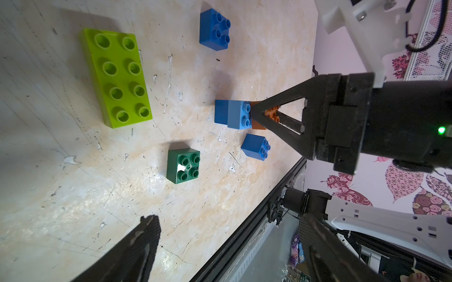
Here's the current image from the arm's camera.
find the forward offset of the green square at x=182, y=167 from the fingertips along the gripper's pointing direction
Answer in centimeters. Looks like 7.9 cm.
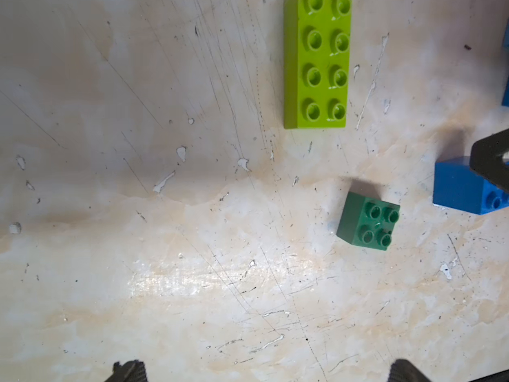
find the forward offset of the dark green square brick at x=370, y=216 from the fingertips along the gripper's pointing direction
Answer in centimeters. Looks like 9.9 cm.
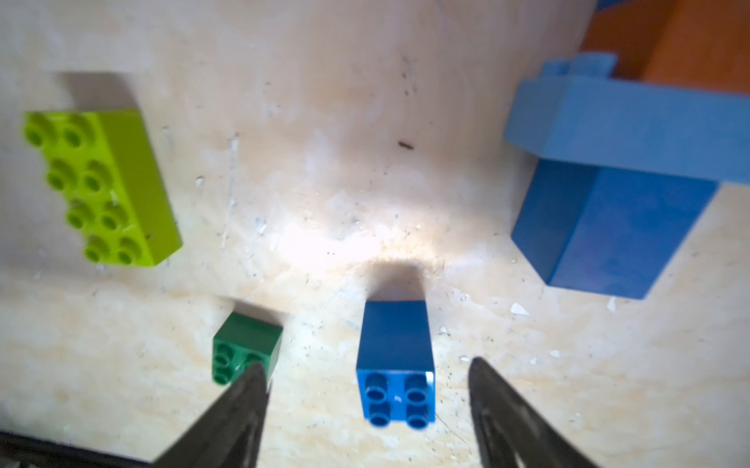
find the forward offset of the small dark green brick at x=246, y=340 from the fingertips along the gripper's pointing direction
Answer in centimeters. Looks like 3.8 cm.
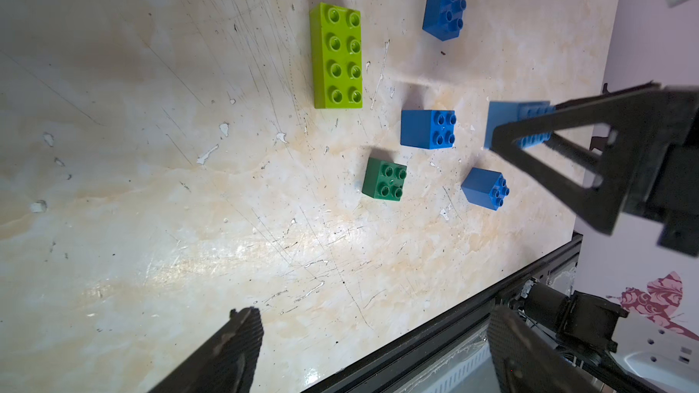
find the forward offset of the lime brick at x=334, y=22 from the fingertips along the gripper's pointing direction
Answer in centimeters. Looks like 13.2 cm.
